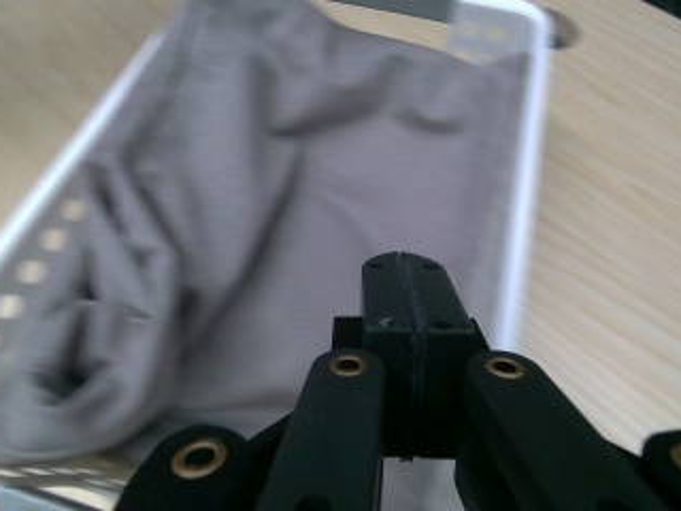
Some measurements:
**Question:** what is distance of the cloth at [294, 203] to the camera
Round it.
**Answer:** 0.24 m

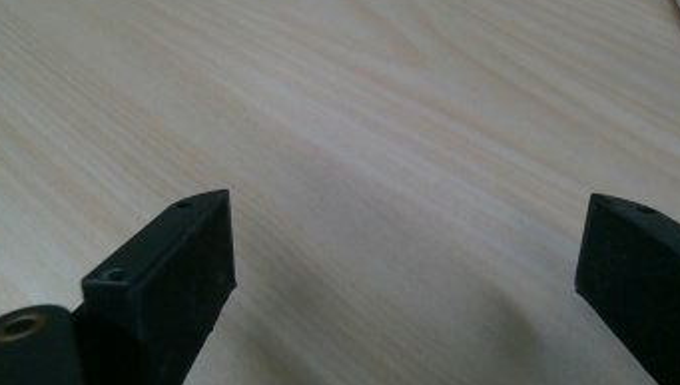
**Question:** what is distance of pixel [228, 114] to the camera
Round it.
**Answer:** 0.14 m

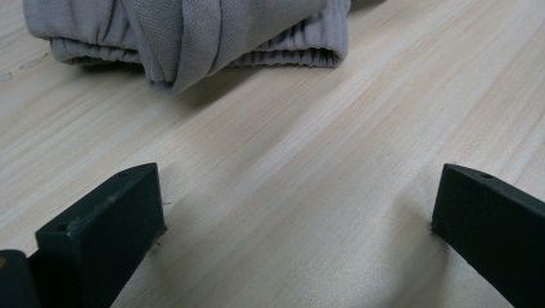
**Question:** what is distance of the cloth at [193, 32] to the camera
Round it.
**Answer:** 0.08 m

